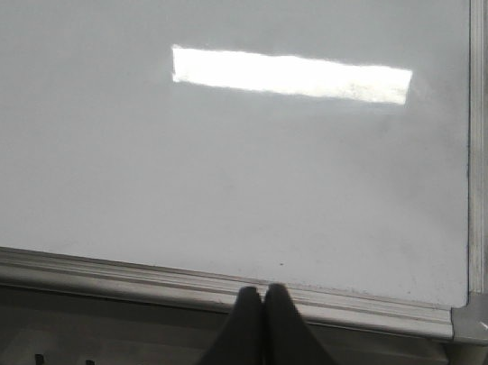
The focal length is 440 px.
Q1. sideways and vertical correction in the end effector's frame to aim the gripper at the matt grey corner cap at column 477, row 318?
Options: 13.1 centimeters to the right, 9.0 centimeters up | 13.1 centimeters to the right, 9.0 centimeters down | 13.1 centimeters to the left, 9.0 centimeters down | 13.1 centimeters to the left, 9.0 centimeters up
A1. 13.1 centimeters to the right, 9.0 centimeters down

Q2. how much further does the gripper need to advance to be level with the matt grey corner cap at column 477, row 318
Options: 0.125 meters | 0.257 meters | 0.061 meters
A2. 0.125 meters

